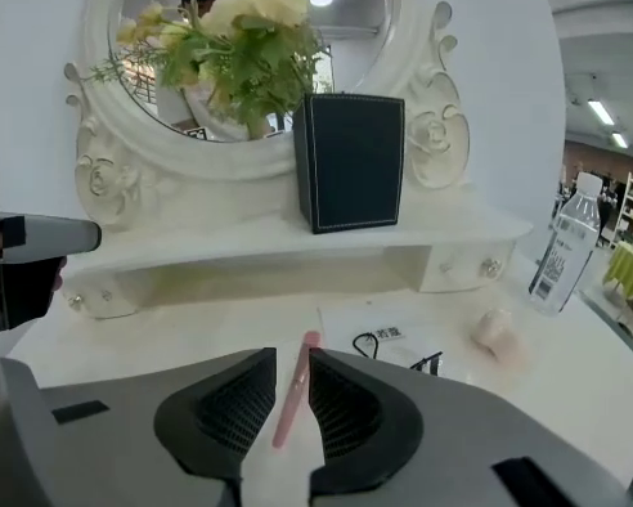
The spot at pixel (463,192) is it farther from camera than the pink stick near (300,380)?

yes

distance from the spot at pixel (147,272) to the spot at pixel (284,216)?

9.1 inches

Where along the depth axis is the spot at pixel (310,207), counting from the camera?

6.7 inches

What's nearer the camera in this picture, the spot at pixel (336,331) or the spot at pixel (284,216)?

the spot at pixel (336,331)

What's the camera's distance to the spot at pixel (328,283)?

10.3 inches

